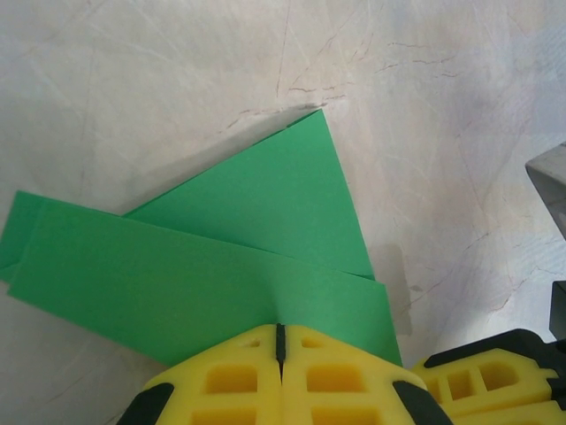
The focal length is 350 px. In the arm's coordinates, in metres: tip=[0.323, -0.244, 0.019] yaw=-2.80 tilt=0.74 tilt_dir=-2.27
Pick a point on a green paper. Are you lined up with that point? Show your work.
Green paper: pixel (221, 266)
Where the gripper would land, going straight down: (275, 341)
Offset right in the picture ≈ -0.017 m
Offset up in the picture ≈ 0.024 m
Picture right, in the arm's axes = (cos(yaw), sin(yaw)) = (cos(-2.80), sin(-2.80)) = (-0.942, -0.335)
Picture up, in the arm's axes = (-sin(yaw), cos(yaw)) = (0.335, -0.942)
Move = offset right × picture right + offset up × picture up = -0.017 × (-0.942, -0.335) + 0.024 × (0.335, -0.942) = (0.024, -0.017) m
Goal = tip + move = (0.323, -0.244) + (0.024, -0.017) = (0.347, -0.261) m
Distance to move = √(0.024² + (-0.017)²) = 0.029 m
Lined up (within 0.02 m)? 0.029 ≥ 0.02, so no
